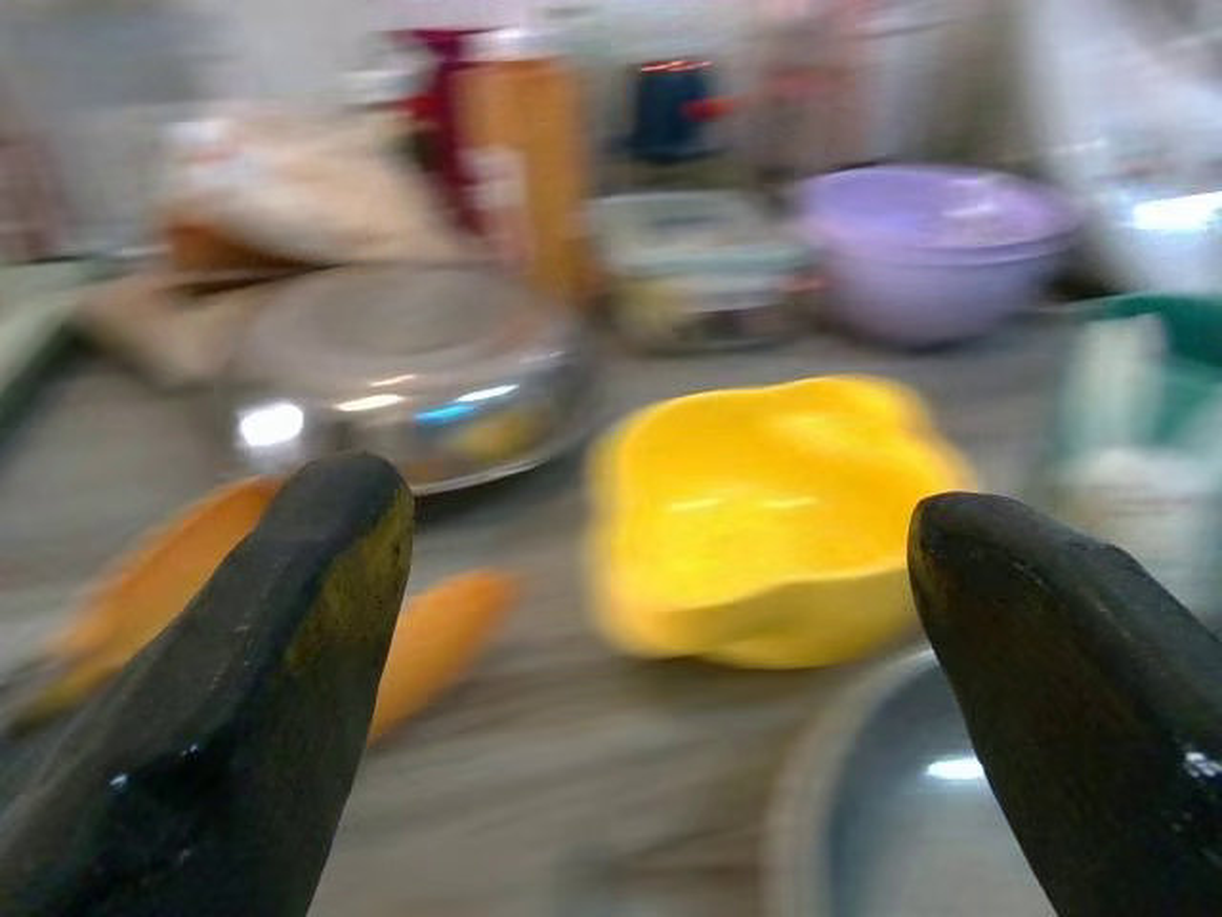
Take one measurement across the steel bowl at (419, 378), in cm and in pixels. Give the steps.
Real span ~ 15.2 cm
Edges: (228, 374), (593, 383)
Span in the image = sqrt((593 - 228)**2 + (383 - 374)**2) = 365 px
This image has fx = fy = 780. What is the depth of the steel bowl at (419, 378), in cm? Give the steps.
Distance from the camera = focal length * real span / span in the image = 780 * 15.2 / 365 = 32.5 cm
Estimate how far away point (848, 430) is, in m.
0.283
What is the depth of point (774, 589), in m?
0.194
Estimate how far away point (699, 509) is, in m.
0.286
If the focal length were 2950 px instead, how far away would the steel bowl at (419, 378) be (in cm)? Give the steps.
Distance from the camera = focal length * real span / span in the image = 2950 * 15.2 / 365 = 122.8 cm
